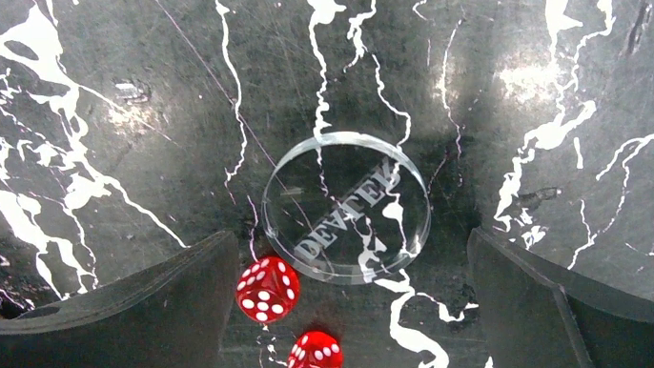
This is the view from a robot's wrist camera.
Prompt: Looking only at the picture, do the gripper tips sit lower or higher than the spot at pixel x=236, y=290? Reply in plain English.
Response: The gripper tips are higher in the picture.

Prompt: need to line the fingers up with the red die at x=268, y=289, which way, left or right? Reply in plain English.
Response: To center on the red die at x=268, y=289, the arm must translate left.

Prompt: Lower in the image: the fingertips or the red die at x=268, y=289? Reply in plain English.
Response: The red die at x=268, y=289 is lower in the image.

